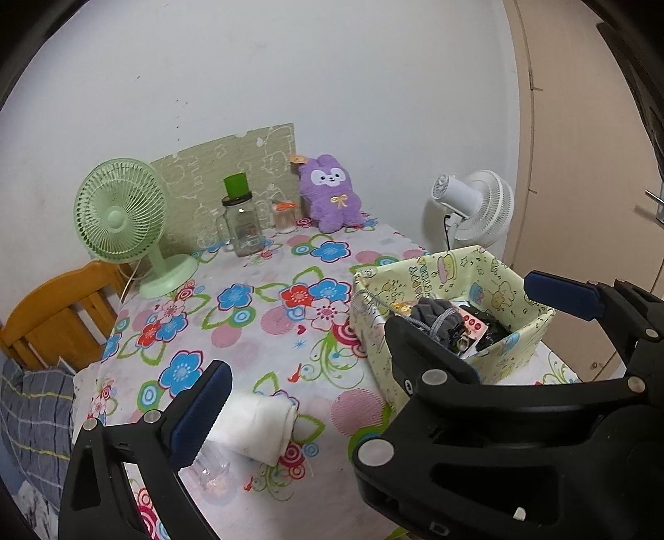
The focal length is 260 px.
Find the distance between the spot at (134, 234) and the camera. Report lengths in cm. Leave out the unit. Answer: 36.1
Q: distance between the spot at (149, 454) and the spot at (242, 291), in cm? Leave out the unit. Answer: 42.4
Which lies at a shorter distance from the camera: the spot at (408, 385) or the spot at (507, 333)? Answer: spot at (408, 385)
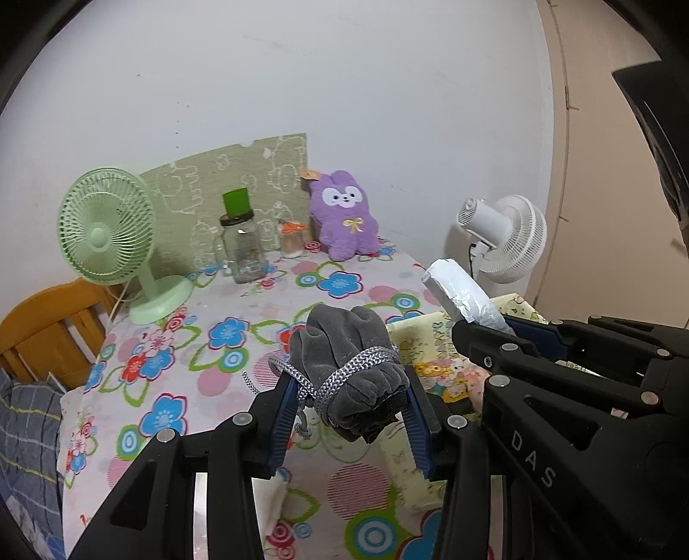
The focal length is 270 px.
Find the distance between the spot at (545, 284) and the camera. Report lengths in cm. Leave out the unit. Answer: 101.4
Q: distance between the spot at (545, 284) and the spot at (438, 420), in cm? Leave out the unit. Answer: 132.1
Which lies at a shorter distance from the camera: the spot at (207, 346) or the spot at (210, 251)? Answer: spot at (207, 346)
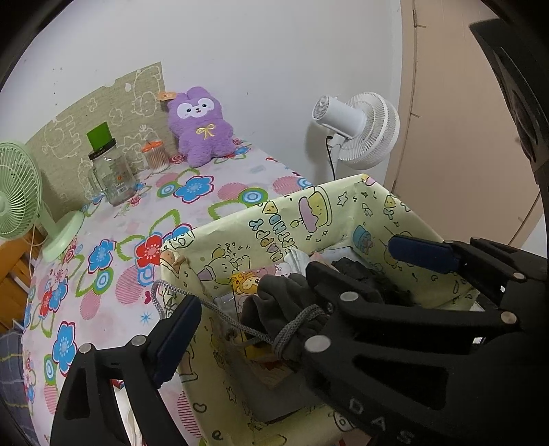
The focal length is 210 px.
Find the distance between the spot at (116, 293) and the camera. Report lengths in cm. Leave out the unit. Answer: 22.3
Q: distance between the spot at (327, 250) and the spot at (340, 105), in cm? Leave out the unit. Answer: 51.3
Which lies at a shorter distance from the camera: the spot at (327, 250) or the spot at (158, 123)? Answer: spot at (327, 250)
